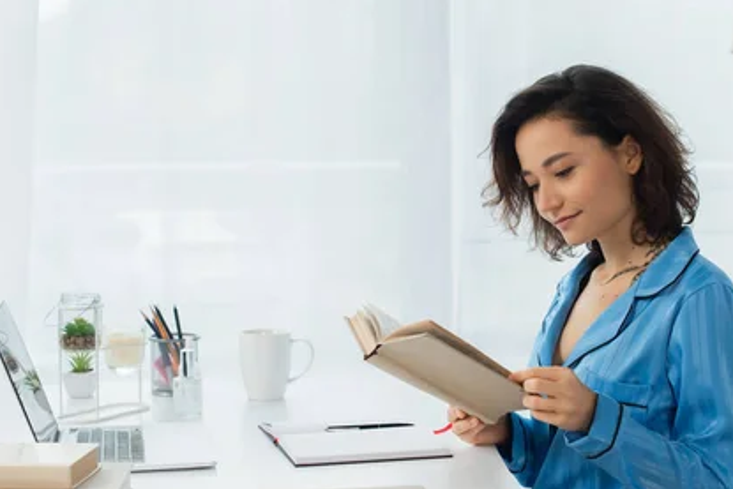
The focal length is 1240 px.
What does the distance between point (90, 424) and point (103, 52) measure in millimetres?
1226

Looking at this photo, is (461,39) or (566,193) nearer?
(566,193)

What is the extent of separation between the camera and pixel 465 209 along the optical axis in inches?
118

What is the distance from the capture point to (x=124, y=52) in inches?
111

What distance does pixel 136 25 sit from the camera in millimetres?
2816

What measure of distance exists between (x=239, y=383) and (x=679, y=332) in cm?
96

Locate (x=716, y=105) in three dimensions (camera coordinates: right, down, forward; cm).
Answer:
(89, -36, 314)

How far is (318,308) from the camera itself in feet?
9.67

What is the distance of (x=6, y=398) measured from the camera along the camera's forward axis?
105 inches

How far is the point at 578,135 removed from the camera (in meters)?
1.63

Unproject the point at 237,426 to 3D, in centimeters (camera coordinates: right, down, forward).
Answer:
(-18, 26, 178)

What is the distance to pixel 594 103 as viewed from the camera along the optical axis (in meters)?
1.63

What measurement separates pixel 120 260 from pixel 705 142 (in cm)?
149

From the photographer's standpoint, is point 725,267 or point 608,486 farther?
point 725,267

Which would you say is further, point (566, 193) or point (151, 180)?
point (151, 180)

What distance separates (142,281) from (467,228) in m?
0.78

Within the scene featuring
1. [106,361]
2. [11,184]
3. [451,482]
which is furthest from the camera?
[11,184]

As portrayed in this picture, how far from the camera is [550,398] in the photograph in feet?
4.58

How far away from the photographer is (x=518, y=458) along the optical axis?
5.50 ft

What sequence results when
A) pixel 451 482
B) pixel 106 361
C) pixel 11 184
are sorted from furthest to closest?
pixel 11 184 → pixel 106 361 → pixel 451 482

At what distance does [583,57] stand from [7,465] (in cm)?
211

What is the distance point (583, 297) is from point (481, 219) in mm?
1241

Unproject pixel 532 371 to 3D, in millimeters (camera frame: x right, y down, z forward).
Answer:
(189, 145, 1410)
